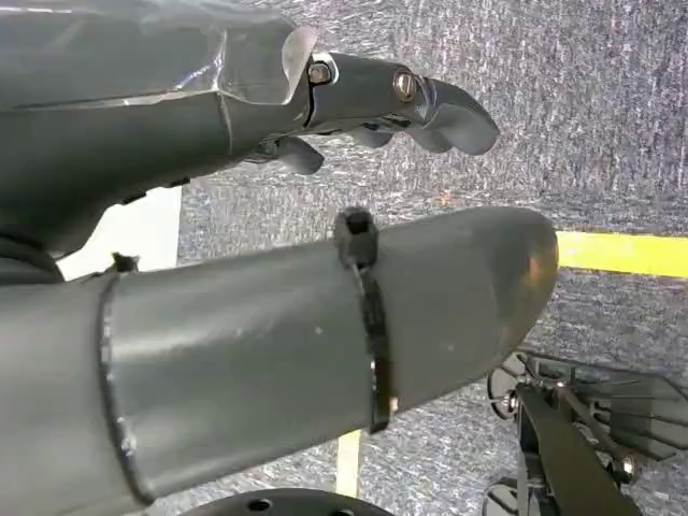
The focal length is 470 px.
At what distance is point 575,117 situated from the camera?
0.548 m

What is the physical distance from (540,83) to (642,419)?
1.360ft

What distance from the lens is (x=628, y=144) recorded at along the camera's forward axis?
0.510 m

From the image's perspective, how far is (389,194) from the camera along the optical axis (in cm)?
73.1

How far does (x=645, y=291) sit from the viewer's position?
19.66 inches

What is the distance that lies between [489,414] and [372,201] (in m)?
0.366

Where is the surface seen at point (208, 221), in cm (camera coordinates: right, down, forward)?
(-30.1, -8.0, 106.1)

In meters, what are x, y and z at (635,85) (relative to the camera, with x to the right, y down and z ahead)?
(0.329, -0.194, 0.506)

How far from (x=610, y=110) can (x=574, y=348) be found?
284 millimetres

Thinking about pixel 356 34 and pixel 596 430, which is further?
pixel 356 34

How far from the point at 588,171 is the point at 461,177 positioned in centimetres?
16.6

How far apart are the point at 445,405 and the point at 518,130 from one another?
1.310 feet

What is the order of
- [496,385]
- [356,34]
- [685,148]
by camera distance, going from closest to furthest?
[685,148]
[496,385]
[356,34]

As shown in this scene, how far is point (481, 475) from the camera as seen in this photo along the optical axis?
644 mm

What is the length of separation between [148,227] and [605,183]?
0.993 metres

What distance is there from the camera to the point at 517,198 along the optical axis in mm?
593

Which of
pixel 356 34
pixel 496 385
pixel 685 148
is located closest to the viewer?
pixel 685 148

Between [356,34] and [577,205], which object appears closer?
[577,205]

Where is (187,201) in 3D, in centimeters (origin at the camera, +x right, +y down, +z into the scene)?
(-36.2, -13.1, 111.0)

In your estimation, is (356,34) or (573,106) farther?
(356,34)

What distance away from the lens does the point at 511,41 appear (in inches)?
23.60

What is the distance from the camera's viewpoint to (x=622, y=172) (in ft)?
1.688

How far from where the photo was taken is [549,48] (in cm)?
56.7
